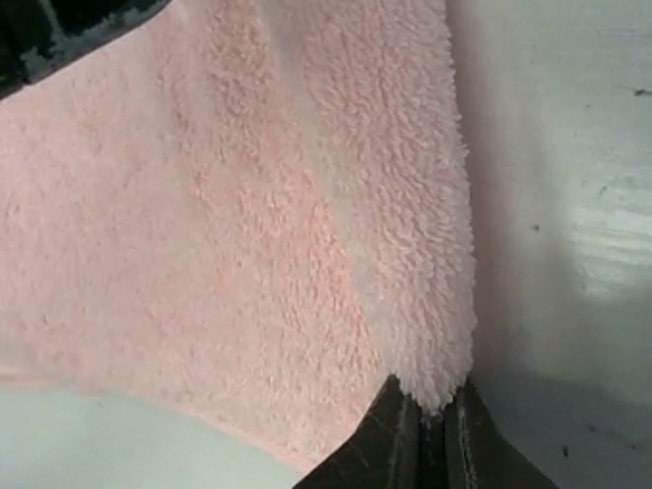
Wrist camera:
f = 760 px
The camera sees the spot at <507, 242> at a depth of 5.2 inches.
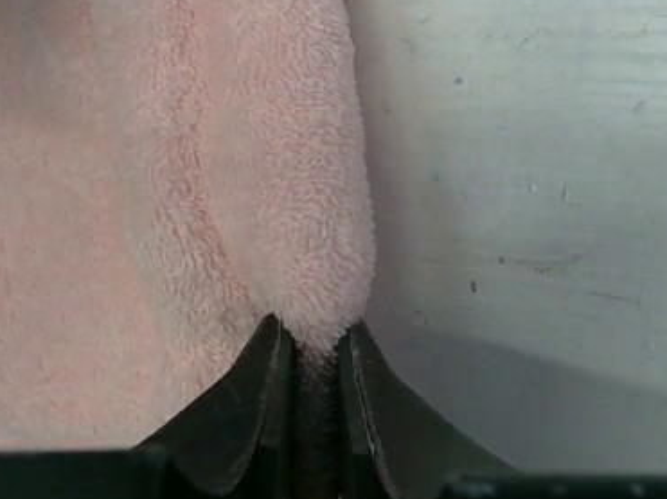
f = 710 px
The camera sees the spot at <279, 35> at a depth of 5.7 inches.
